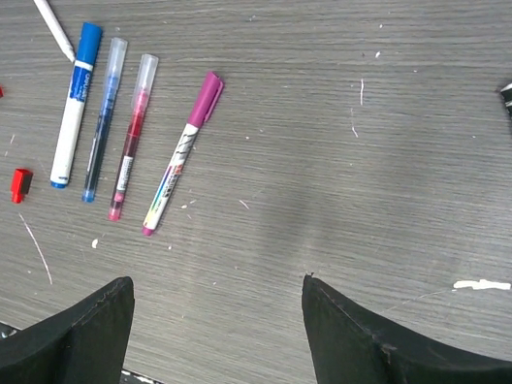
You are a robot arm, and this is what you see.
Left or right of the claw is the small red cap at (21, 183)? left
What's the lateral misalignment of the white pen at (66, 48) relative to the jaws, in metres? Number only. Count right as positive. -0.132
